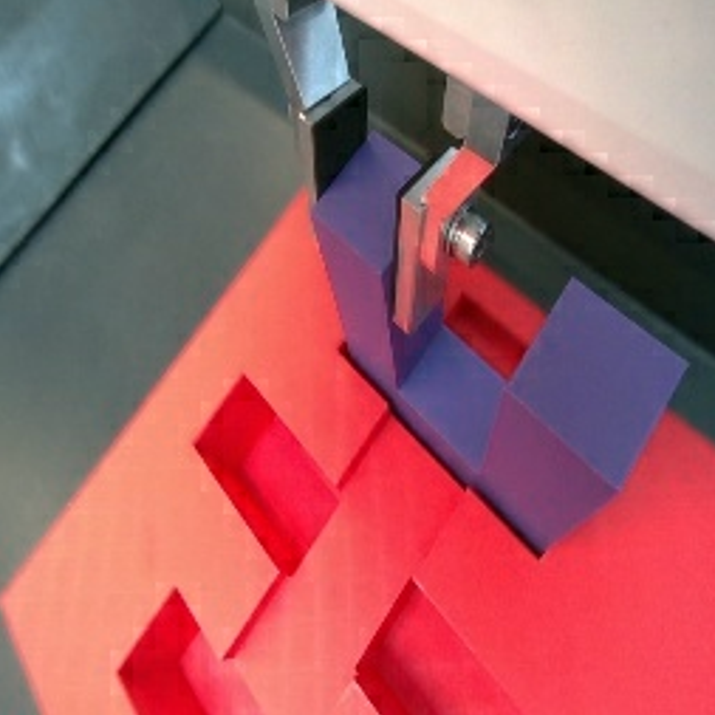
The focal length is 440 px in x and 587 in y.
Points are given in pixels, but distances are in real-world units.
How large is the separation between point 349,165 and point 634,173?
0.089m

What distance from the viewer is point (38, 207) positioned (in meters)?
0.342

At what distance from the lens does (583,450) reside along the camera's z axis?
0.101 m

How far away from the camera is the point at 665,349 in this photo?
0.106 meters

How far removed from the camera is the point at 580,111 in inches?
2.57

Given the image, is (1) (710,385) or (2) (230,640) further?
(1) (710,385)

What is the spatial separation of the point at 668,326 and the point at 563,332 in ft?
0.519

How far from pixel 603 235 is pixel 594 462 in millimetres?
163

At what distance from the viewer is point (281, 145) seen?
0.319 meters

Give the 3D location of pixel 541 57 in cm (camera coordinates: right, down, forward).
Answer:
(2.7, -3.4, 6.6)

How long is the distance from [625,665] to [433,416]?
8.8 cm

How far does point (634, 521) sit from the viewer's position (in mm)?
156

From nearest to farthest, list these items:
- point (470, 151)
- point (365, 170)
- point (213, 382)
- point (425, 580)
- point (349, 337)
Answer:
1. point (470, 151)
2. point (365, 170)
3. point (425, 580)
4. point (349, 337)
5. point (213, 382)

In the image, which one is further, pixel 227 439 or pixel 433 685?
pixel 227 439

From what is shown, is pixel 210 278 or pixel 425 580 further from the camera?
pixel 210 278

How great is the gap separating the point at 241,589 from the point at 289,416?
56mm

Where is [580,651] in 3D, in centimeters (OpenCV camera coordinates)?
(7.5, 7.4, 14.8)

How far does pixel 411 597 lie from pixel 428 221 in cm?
14.4

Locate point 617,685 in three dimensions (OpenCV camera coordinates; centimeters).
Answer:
(8.4, 8.0, 14.3)

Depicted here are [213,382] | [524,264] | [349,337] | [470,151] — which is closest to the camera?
[470,151]

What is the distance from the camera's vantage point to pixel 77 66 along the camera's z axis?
1.126 feet

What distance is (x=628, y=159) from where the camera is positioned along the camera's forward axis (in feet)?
0.210

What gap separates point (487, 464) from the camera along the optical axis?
0.151 meters
